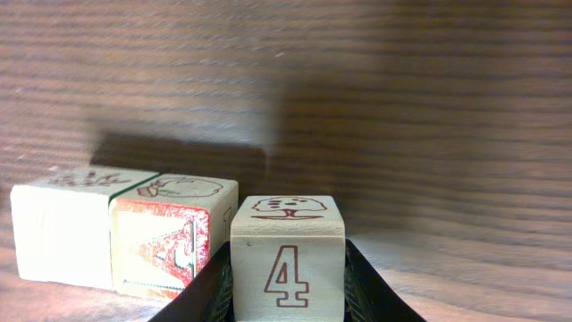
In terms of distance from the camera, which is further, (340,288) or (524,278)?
(524,278)

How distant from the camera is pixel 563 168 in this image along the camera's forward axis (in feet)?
0.310

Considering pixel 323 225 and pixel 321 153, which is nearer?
pixel 323 225

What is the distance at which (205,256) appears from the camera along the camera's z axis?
81 millimetres

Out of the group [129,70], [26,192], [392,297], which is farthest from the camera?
[129,70]

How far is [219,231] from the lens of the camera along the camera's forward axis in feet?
0.286

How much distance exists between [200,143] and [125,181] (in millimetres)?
28

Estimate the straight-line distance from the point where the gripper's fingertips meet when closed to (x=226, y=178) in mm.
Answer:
37

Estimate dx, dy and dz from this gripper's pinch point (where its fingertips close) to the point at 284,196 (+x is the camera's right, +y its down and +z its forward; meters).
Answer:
(0.001, -0.022, 0.009)

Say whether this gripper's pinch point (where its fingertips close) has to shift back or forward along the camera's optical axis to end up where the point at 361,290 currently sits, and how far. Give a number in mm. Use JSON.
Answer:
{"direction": "back", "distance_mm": 27}

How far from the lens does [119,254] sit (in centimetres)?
8.3

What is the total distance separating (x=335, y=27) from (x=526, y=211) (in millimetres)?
90

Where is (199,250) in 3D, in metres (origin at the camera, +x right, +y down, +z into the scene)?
(-0.023, 0.025, 0.081)

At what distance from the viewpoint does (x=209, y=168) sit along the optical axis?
10.7 cm

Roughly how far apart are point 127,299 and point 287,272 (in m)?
0.084

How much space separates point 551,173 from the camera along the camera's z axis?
0.095m

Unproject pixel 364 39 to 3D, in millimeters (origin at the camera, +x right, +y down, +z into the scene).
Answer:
(26, -39, 94)

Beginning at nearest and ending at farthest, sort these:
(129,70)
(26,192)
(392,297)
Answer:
(392,297) → (26,192) → (129,70)

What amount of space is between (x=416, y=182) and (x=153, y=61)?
0.102 metres

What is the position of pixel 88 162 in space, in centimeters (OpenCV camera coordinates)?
(-7.6, 0.1, 11.2)

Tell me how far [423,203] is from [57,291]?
0.155 meters

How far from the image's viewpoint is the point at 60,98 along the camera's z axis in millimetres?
108

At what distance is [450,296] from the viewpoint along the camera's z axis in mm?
106

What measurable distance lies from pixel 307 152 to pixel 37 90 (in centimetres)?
10.5

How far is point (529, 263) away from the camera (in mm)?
101

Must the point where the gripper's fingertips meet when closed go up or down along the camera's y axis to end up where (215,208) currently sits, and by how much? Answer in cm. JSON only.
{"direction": "up", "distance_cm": 2.1}

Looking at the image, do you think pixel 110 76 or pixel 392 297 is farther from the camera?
pixel 110 76
